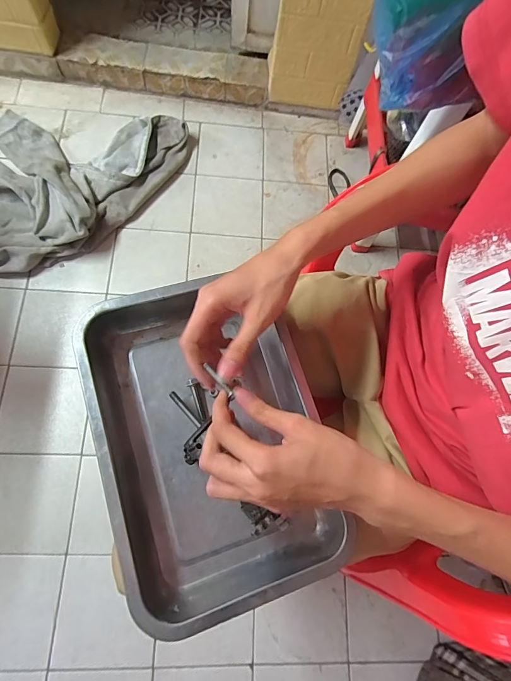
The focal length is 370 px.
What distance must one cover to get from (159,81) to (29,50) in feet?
1.327

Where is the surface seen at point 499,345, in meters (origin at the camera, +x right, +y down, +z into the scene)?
(0.208, 0.005, 0.319)

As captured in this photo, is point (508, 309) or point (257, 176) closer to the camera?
point (508, 309)

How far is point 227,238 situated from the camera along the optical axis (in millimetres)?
1106

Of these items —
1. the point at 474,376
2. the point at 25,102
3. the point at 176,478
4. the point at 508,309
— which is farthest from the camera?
the point at 25,102

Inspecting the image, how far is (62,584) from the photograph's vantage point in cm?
80.3

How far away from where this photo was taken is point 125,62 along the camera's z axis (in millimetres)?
1208

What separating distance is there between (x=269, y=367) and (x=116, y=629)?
29.28 inches

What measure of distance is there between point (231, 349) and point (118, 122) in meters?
1.223

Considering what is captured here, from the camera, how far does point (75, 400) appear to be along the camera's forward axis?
0.921m

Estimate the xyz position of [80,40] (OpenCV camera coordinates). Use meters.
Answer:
(-0.575, -0.985, 1.229)

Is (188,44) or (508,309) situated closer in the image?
(508,309)

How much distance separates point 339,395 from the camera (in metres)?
0.520

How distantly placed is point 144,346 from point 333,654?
838mm

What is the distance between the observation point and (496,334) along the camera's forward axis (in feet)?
1.037

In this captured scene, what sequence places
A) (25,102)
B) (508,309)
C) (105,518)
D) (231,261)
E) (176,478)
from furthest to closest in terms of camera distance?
(25,102) > (231,261) > (105,518) > (176,478) > (508,309)

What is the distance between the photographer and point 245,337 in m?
0.321

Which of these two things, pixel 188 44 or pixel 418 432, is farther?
pixel 188 44

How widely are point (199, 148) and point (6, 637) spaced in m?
1.350

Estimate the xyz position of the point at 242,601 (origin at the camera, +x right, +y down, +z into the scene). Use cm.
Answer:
(-1.1, 22.4, 32.2)

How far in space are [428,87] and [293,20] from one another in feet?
2.388

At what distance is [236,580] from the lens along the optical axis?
0.348 metres

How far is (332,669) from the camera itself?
0.806 meters
